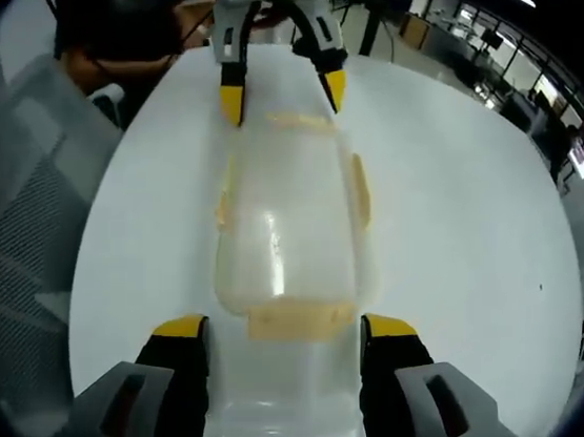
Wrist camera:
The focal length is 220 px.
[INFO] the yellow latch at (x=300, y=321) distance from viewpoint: 13.7 centimeters
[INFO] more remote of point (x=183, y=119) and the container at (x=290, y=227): Point (x=183, y=119)
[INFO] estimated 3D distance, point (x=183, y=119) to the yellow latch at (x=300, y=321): 23.3 centimeters
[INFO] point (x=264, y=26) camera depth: 15.3 centimeters
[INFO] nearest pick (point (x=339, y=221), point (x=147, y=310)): Point (x=147, y=310)
